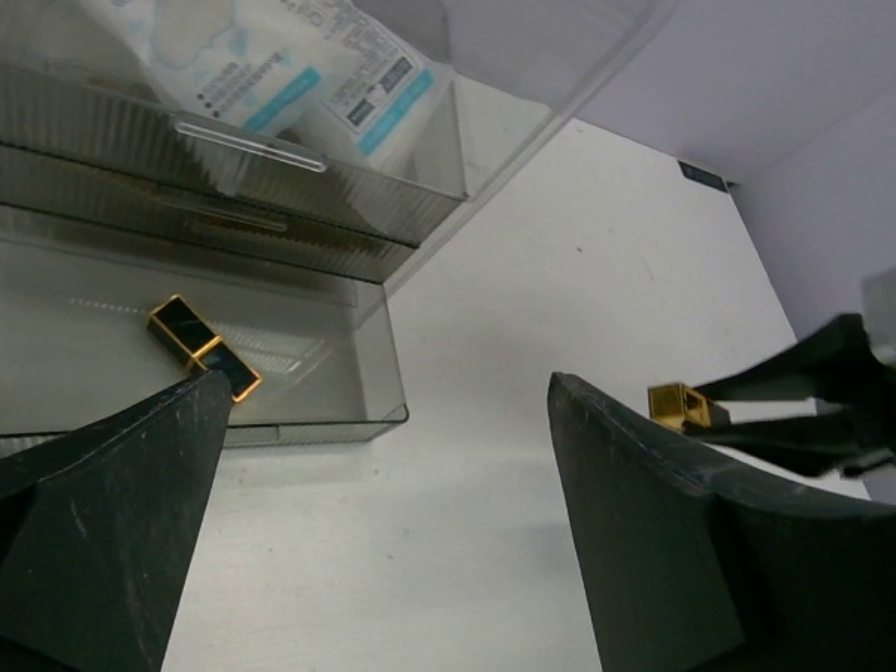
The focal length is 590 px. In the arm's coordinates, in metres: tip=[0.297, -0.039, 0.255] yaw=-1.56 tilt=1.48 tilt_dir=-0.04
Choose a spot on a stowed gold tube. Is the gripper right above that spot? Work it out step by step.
Stowed gold tube: at (203, 348)
Going straight down, the gripper lands at: (189, 555)
Error right in the picture: about -0.020 m (measured parallel to the ground, though from here the point appears right of the landing spot)
Error up in the picture: about 0.112 m
Picture right, in the arm's axes = (cos(yaw), sin(yaw)) = (cos(-1.56), sin(-1.56)) = (0.011, -1.000)
Picture up, in the arm's axes = (-sin(yaw), cos(yaw)) = (1.000, 0.011)
Move = error right * picture right + error up * picture up = -0.020 * (0.011, -1.000) + 0.112 * (1.000, 0.011) = (0.112, 0.021) m
Goal = tip + move = (0.297, -0.039) + (0.112, 0.021) = (0.409, -0.018) m
Distance to move = sqrt(0.112^2 + 0.021^2) = 0.114 m
Lined up (within 0.02 m)? 0.114 >= 0.02, so no
